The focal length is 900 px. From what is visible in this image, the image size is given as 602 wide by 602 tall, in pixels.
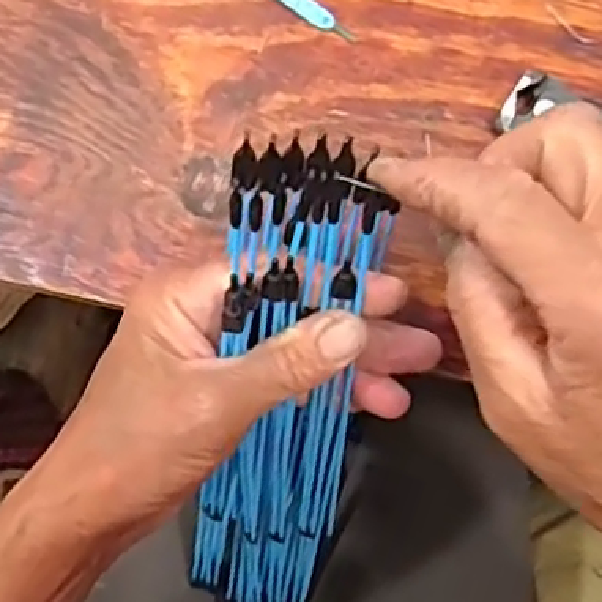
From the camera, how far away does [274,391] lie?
307 millimetres

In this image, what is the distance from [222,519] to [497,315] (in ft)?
0.992

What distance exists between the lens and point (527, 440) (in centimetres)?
25.9

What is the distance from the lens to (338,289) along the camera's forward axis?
309 mm

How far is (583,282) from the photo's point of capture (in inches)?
9.17

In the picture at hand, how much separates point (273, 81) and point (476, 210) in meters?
0.179

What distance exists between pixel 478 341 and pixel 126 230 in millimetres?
181

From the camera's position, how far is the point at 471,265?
0.853ft

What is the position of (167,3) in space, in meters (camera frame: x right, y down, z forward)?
(-0.060, -0.135, 0.403)

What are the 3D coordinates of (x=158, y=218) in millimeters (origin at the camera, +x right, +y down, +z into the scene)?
(-61, -36, 383)

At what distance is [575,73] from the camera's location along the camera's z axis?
1.301 ft

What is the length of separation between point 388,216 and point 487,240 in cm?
7.3

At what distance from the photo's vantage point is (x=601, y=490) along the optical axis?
251mm

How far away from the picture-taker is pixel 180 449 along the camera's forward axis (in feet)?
0.977

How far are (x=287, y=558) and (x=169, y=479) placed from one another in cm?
24.0

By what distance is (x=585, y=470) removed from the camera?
251mm

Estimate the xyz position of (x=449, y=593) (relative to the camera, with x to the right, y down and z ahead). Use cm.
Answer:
(9.0, 17.7, 55.0)
